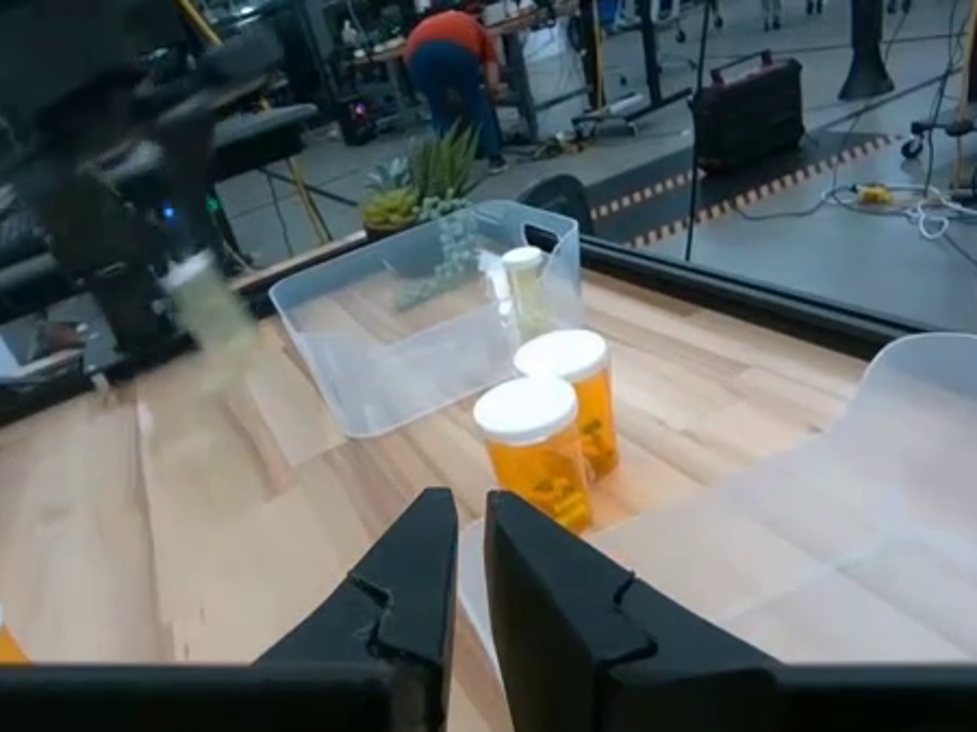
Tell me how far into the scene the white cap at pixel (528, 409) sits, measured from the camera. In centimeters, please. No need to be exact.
30 cm
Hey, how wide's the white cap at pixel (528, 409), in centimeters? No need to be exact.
4 cm
